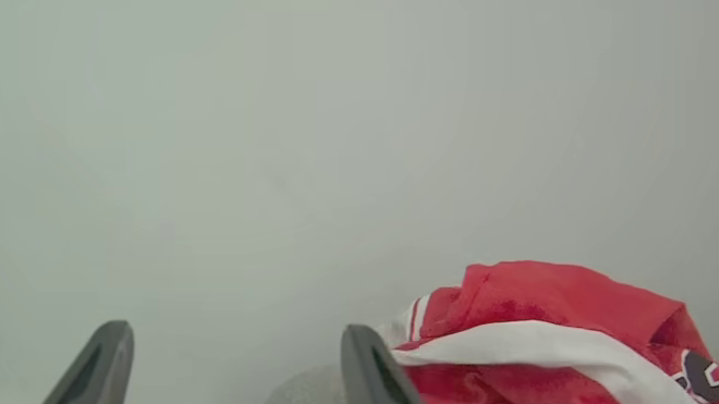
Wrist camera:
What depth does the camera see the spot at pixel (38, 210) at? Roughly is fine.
~57 cm
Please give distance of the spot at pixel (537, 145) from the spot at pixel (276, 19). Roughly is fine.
~32 cm
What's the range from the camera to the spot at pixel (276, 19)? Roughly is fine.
~57 cm
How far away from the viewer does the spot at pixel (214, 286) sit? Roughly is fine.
~64 cm
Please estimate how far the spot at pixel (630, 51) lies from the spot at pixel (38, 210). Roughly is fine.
~67 cm
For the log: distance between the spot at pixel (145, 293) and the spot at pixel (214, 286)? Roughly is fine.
~9 cm
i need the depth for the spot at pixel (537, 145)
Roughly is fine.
~67 cm
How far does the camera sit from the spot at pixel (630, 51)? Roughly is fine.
~66 cm
